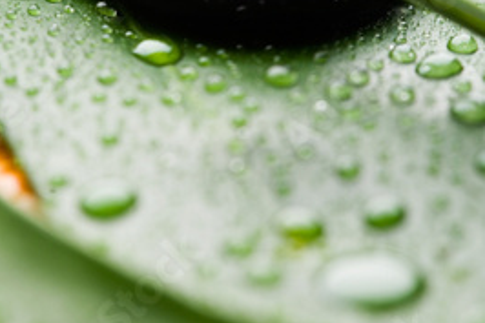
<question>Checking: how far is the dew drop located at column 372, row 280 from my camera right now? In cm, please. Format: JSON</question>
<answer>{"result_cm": 14.1}</answer>
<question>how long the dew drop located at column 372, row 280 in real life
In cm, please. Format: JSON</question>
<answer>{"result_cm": 1.1}</answer>
